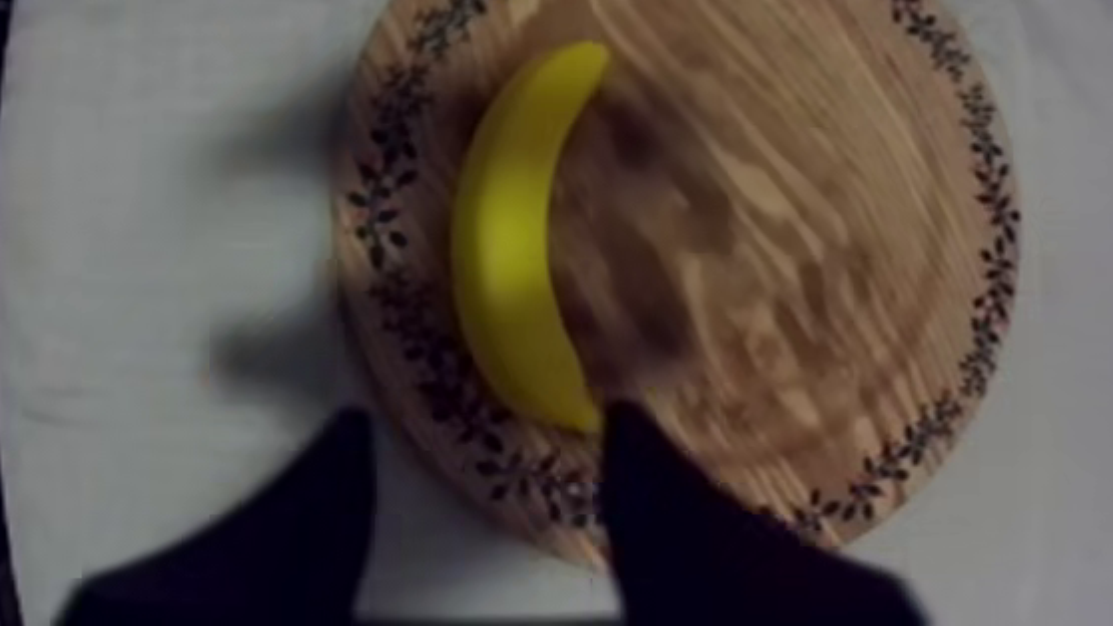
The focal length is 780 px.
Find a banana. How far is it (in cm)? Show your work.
Location: (515, 256)
Edge pixels: (525, 416), (531, 59)
Size in the image = √((531 - 525)² + (416 - 59)²) = 357 px
Actual size ≈ 12.3 cm
Distance from the camera = focal length × actual size / size in the image = 780 × 12.3 / 357 = 26.9 cm
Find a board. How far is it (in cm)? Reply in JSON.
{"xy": [786, 176], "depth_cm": 29.8}
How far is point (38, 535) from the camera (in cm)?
25.0
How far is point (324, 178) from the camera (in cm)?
27.4
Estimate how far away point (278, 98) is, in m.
0.273
